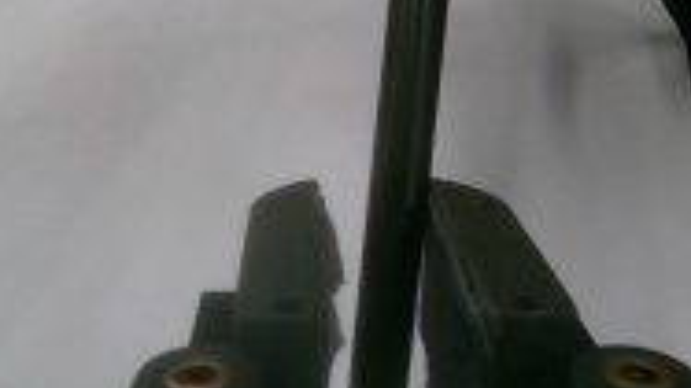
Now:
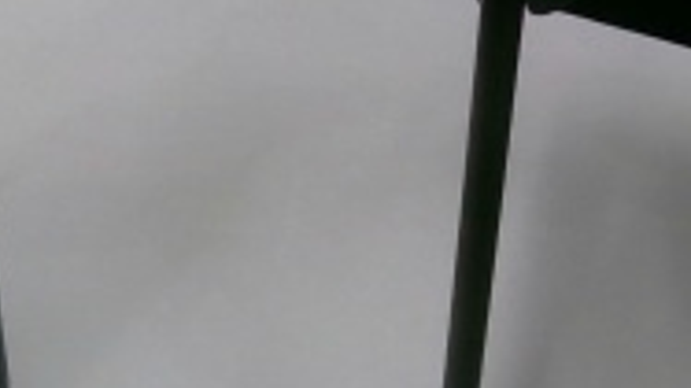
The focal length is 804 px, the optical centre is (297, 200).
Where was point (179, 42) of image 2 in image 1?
out of view
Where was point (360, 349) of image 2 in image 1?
[183, 216]
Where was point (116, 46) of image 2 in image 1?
out of view
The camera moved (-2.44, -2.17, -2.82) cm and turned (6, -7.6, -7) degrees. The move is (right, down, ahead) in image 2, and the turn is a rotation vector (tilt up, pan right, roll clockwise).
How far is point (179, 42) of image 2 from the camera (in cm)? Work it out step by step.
Match in image 1: out of view, so can't triangulate
Depth by eye ~ 42.3 cm
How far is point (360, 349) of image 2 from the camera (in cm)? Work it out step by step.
Match in image 1: (183, 216)
Lens distortion: small
Corrected for the turn = (183, 216) rotated by (-6, 7.6, 7) degrees = (284, 293)
Disparity in x = 284 - 360 = -76 px
Pixels from centre = 284 - 297 = -13 px
Depth = (focal length * move right - pixels from centre * move ahead) / disparity = (804 * (-2.44) - (-13) * (-2.82)) / (-76) = (-1961.76 - 36.66) / (-76) = -1998.42 / (-76) = 26.3 cm
